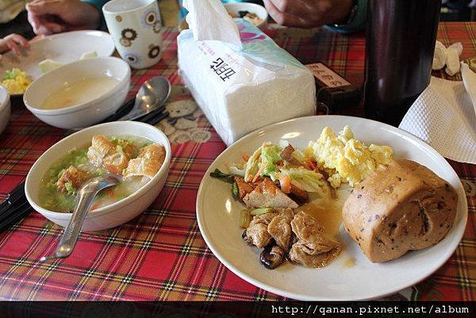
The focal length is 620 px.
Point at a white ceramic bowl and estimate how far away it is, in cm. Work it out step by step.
Location: (118, 207)
Endpoints: (26, 194), (169, 159)
Span in the image = √((169 - 26)² + (194 - 159)²) = 147 px
Physical span ≈ 13.1 cm
Distance = focal length · physical span / span in the image = 620 · 13.1 / 147 = 55.3 cm
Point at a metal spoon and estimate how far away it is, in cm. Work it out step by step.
Location: (80, 214)
Endpoints: (44, 261), (101, 177)
Span in the image = √((101 - 44)² + (261 - 177)²) = 102 px
Physical span ≈ 8.7 cm
Distance = focal length · physical span / span in the image = 620 · 8.7 / 102 = 52.9 cm
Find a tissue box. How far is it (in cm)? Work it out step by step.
Location: (245, 82)
Endpoints: (178, 60), (315, 105)
Span in the image = √((315 - 178)² + (105 - 60)²) = 144 px
Physical span ≈ 14.4 cm
Distance = focal length · physical span / span in the image = 620 · 14.4 / 144 = 62.0 cm
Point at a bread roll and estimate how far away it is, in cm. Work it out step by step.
Location: (399, 210)
Endpoints: (346, 230), (454, 190)
Span in the image = √((454 - 346)² + (230 - 190)²) = 115 px
Physical span ≈ 8.7 cm
Distance = focal length · physical span / span in the image = 620 · 8.7 / 115 = 46.9 cm
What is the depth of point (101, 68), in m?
0.761
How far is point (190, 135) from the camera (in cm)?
67.8
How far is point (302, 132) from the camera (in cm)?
62.2
